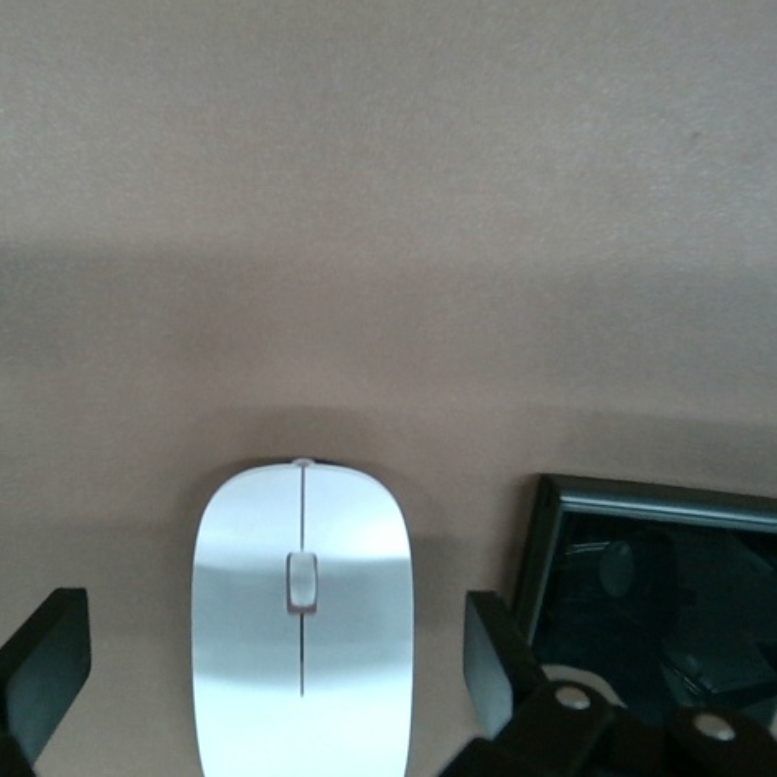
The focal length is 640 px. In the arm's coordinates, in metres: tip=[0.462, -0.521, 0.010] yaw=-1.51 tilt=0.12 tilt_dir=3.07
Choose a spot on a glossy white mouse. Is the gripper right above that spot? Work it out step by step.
Glossy white mouse: at (304, 619)
Where the gripper would land: (276, 629)
Gap right in the picture ≈ 0.007 m
Gap up in the picture ≈ 0.008 m
Picture right, in the arm's axes = (cos(yaw), sin(yaw)) = (cos(-1.51), sin(-1.51)) = (0.061, -0.998)
Picture up, in the arm's axes = (-sin(yaw), cos(yaw)) = (0.998, 0.061)
Move = gap right · picture right + gap up · picture up = 0.007 · (0.061, -0.998) + 0.008 · (0.998, 0.061) = (0.008, -0.006) m
Goal = tip + move = (0.462, -0.521) + (0.008, -0.006) = (0.470, -0.527) m
Length of the move = √(0.008² + (-0.006)²) = 0.010 m
Lined up (within 0.02 m)? 0.010 < 0.02, so yes
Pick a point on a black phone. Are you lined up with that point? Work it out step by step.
Black phone: at (675, 594)
Where the gripper would land: (276, 629)
Gap right in the picture ≈ 0.102 m
Gap up in the picture ≈ 0.009 m
Picture right, in the arm's axes = (cos(yaw), sin(yaw)) = (cos(-1.51), sin(-1.51)) = (0.061, -0.998)
Picture up, in the arm's axes = (-sin(yaw), cos(yaw)) = (0.998, 0.061)
Move = gap right · picture right + gap up · picture up = 0.102 · (0.061, -0.998) + 0.009 · (0.998, 0.061) = (0.015, -0.101) m
Goal = tip + move = (0.462, -0.521) + (0.015, -0.101) = (0.477, -0.622) m
Length of the move = √(0.015² + (-0.101)²) = 0.102 m
Lined up (within 0.02 m)? 0.102 ≥ 0.02, so no
